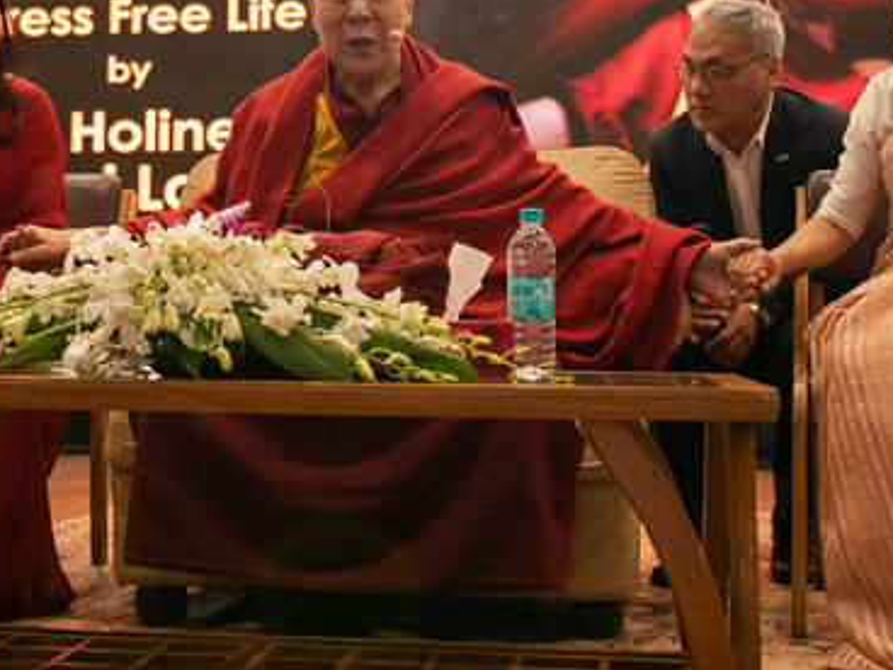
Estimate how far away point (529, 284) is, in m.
2.24
